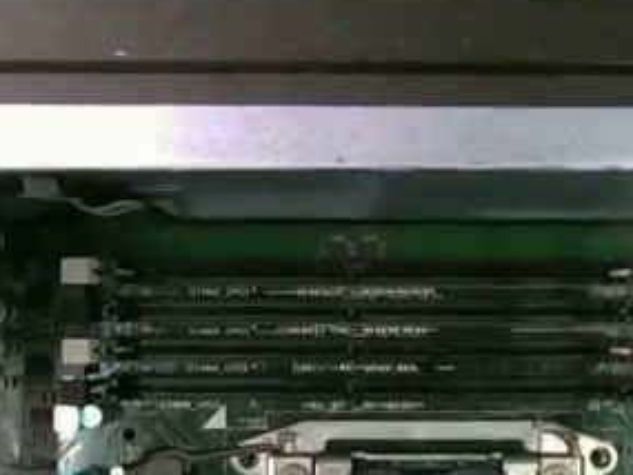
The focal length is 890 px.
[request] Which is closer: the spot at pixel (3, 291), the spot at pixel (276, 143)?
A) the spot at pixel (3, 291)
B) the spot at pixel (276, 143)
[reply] B)
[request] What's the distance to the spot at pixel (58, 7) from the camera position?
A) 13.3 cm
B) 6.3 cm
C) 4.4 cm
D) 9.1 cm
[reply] D)
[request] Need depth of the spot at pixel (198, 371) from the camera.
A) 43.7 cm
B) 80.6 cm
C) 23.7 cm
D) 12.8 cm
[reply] C)
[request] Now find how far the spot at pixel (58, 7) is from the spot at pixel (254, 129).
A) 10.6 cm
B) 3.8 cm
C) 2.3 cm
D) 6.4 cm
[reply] C)
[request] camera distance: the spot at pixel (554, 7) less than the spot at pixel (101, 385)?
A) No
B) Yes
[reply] B)
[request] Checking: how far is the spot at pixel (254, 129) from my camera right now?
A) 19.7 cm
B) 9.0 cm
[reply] B)
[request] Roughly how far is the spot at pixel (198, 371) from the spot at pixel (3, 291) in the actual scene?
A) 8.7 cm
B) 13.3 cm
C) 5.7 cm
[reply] C)
